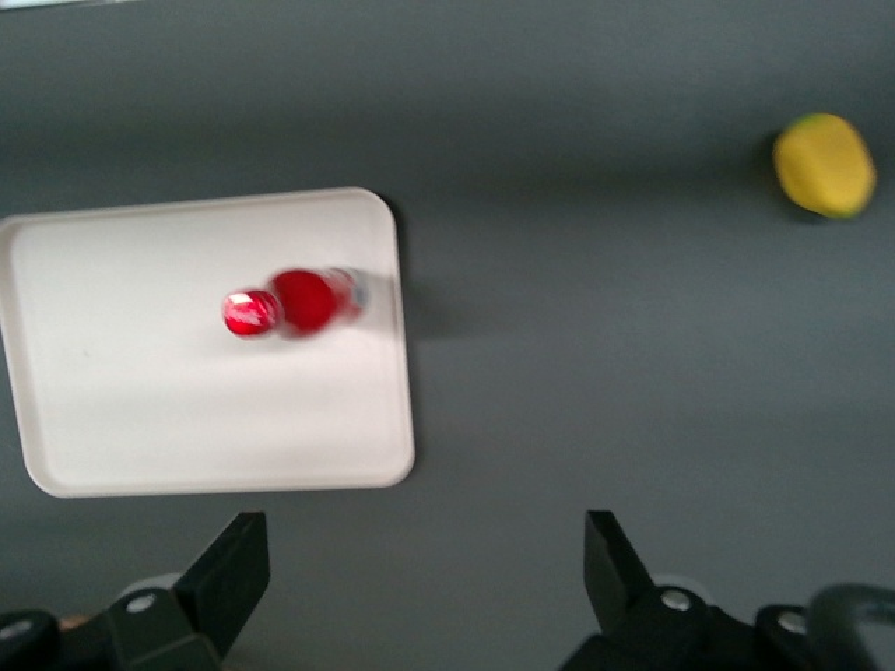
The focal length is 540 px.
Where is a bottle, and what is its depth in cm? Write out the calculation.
Location: (302, 301)
Edge pixels: (293, 270), (295, 336)
Apparent size = sqrt((295 - 293)**2 + (336 - 270)**2) = 66 px
Physical size ~ 4.4 cm
Distance from the camera = focal length * physical size / apparent size = 540 * 4.4 / 66 = 36.0 cm
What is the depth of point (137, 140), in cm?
47.4
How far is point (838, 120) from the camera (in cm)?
39.9
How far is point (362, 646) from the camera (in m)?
0.523
